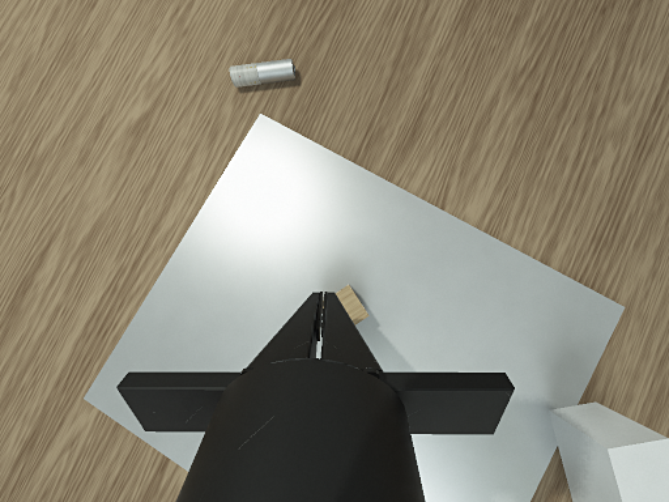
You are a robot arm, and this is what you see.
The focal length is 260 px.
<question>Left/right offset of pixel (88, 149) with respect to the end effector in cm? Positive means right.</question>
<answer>-20.5</answer>
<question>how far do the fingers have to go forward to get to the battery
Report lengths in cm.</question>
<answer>14.1</answer>
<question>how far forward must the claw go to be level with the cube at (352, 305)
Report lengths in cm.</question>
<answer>3.0</answer>
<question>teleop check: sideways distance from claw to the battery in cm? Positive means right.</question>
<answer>-5.4</answer>
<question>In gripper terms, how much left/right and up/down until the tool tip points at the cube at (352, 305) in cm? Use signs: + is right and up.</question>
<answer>[+1.6, -3.0]</answer>
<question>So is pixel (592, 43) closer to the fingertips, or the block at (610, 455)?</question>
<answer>block at (610, 455)</answer>
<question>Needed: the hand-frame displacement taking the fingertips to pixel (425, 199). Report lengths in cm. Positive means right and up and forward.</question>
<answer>[+7.4, +2.2, +9.4]</answer>
